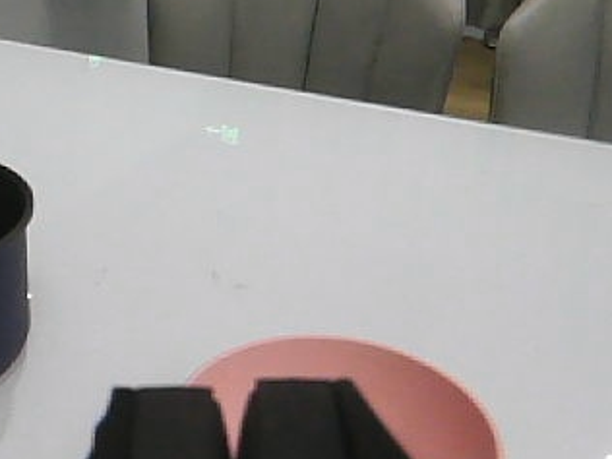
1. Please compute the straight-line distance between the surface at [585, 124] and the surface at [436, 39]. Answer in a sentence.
The distance is about 22.3cm.
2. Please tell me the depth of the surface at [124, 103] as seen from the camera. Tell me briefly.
Close to 91.8cm.
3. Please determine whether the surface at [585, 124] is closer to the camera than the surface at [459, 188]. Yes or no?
No.
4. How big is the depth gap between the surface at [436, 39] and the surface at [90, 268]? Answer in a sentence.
The gap is 67.1cm.
